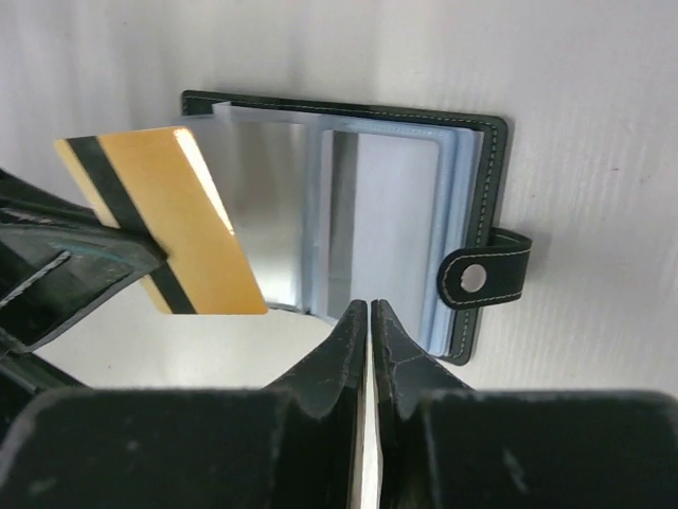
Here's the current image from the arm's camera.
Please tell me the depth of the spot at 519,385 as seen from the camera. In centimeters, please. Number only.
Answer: 18.7
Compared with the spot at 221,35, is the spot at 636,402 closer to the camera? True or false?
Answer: true
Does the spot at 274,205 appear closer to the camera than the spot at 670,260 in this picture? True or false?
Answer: false
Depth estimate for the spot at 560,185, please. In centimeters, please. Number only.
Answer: 15.7
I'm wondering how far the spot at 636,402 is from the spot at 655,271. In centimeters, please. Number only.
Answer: 14.4
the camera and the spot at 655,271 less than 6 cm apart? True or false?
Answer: false
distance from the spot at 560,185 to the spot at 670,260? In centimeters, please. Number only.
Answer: 4.3
